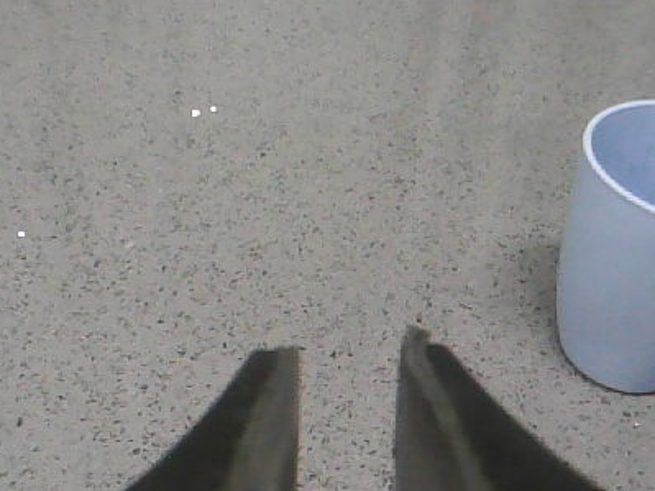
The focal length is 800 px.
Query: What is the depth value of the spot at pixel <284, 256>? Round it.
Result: 39 cm or so.
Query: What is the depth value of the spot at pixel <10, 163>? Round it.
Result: 44 cm or so.
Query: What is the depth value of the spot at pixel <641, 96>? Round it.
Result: 51 cm or so.
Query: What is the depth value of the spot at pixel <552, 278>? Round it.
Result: 39 cm or so.
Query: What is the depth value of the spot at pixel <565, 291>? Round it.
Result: 33 cm or so.
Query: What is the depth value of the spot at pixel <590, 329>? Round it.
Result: 32 cm or so.
